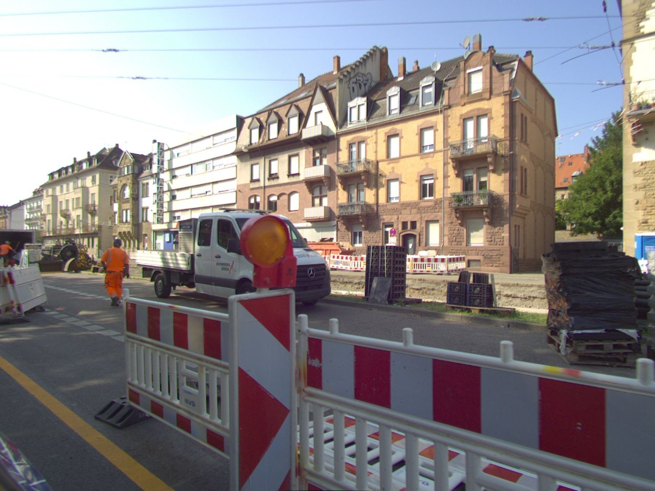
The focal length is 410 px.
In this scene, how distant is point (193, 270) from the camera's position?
10.2m

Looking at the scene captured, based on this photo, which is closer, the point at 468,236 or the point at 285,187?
the point at 468,236

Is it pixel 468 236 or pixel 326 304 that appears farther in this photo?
pixel 468 236

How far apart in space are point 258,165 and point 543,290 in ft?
110

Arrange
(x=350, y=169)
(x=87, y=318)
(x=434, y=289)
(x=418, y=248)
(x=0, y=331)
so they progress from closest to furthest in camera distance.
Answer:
(x=0, y=331), (x=87, y=318), (x=434, y=289), (x=418, y=248), (x=350, y=169)

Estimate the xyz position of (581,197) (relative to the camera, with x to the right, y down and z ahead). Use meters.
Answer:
(27.38, -4.99, 43.89)

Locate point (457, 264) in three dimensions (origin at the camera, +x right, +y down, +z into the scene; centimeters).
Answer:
(811, 118, 2535)

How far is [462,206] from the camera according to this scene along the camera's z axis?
2826 centimetres

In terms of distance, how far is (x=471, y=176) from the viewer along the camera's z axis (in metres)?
28.1

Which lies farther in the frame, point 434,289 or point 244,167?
point 244,167

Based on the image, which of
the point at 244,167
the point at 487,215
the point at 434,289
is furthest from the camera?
the point at 244,167

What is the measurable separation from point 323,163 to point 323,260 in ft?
95.5

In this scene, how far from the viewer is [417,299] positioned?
10422 mm

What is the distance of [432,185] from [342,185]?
7493 millimetres

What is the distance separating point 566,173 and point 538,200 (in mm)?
50340

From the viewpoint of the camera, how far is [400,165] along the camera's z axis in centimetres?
3166

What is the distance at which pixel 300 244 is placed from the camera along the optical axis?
9.70 metres

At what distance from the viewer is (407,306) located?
8.96 metres

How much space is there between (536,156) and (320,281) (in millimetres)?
29025

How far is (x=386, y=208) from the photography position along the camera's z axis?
107 ft

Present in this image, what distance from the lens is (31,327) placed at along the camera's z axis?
7709mm

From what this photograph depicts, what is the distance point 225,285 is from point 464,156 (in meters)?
22.5

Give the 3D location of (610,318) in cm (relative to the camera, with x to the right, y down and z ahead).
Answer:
(823, 206, 1185)
